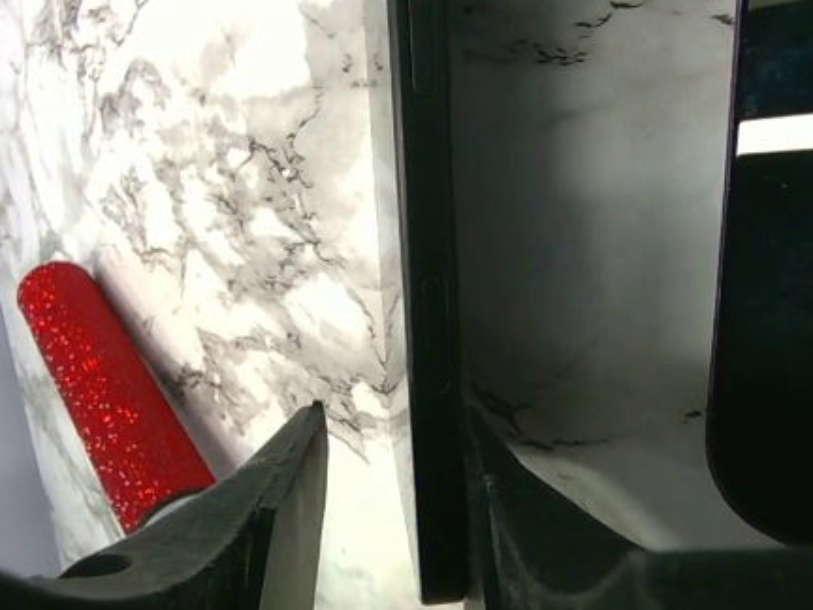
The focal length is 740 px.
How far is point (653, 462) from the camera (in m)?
0.13
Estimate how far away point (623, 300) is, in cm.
12.7
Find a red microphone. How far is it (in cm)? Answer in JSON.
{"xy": [149, 467], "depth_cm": 28.2}
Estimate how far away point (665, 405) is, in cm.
12.5
